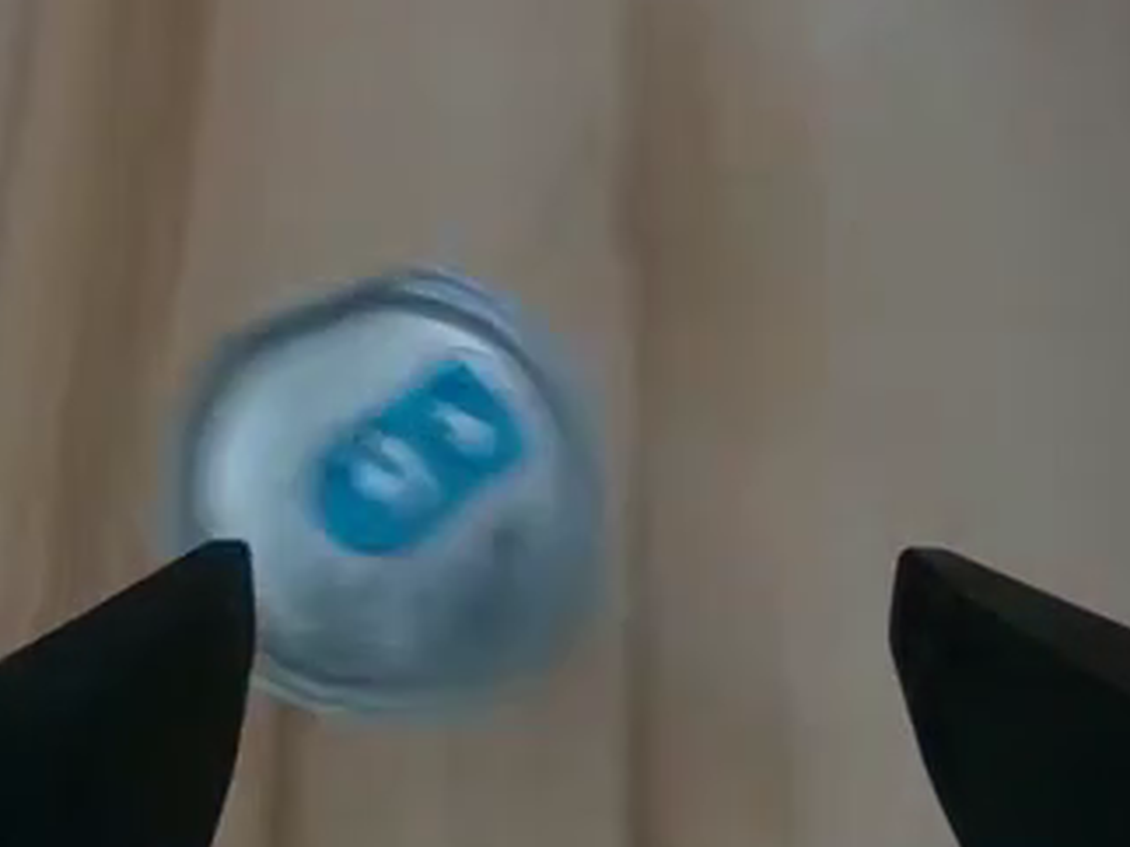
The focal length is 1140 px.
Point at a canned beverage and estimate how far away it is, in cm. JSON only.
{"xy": [390, 449], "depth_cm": 13.1}
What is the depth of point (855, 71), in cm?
28.2
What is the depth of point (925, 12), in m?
0.284
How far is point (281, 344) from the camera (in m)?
0.137
